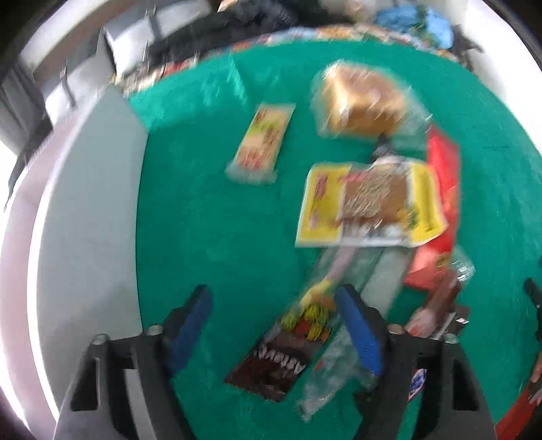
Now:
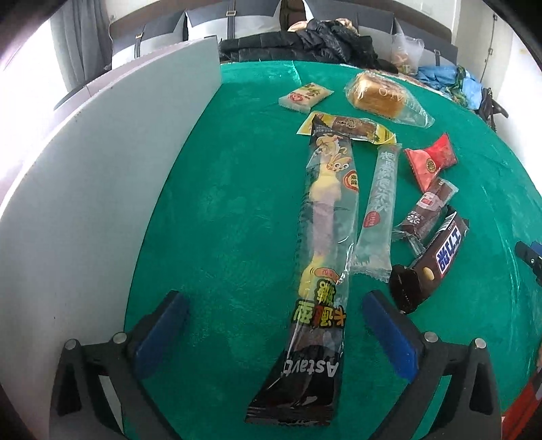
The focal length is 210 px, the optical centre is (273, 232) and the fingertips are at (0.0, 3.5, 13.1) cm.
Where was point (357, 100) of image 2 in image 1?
[334, 127]
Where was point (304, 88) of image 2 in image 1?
[256, 124]
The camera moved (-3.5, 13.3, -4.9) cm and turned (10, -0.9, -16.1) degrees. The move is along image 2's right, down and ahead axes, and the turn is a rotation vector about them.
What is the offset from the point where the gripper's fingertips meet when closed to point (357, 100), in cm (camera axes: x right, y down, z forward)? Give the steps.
Same point in image 1: (334, 127)
Lens distortion: too large to triangulate
Estimated depth ~ 22.6 cm
Right of the camera ~ 11.3 cm
Down from the camera ~ -17.9 cm
Offset = (right, down, depth) - fingertips = (11.3, -17.9, 22.6) - (0.0, 3.5, 13.1) = (11.3, -21.4, 9.5) cm
Between the fingers? no
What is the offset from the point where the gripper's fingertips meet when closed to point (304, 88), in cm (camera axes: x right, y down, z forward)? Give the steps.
Same point in image 1: (256, 124)
Lens distortion: too large to triangulate
Estimated depth ~ 23.4 cm
Right of the camera ~ 4.2 cm
Down from the camera ~ -19.8 cm
Offset = (right, down, depth) - fingertips = (4.2, -19.8, 23.4) - (0.0, 3.5, 13.1) = (4.2, -23.3, 10.3) cm
Between the fingers? no
